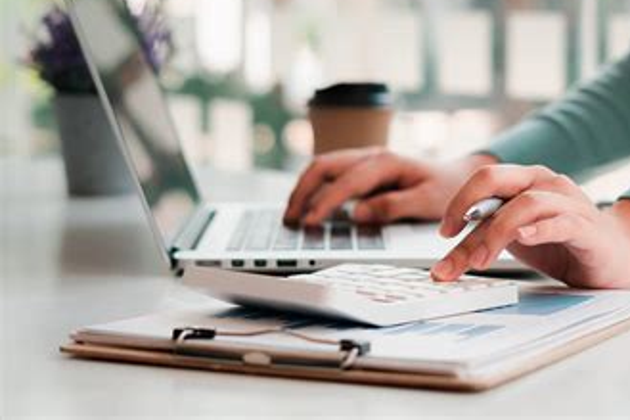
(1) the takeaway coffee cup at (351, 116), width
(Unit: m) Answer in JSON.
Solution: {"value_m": 0.07}
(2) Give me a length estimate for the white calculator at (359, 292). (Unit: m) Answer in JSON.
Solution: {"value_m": 0.20}
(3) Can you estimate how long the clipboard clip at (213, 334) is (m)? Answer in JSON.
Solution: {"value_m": 0.11}
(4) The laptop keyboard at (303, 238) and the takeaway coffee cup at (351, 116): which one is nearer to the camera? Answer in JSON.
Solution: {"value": "laptop keyboard"}
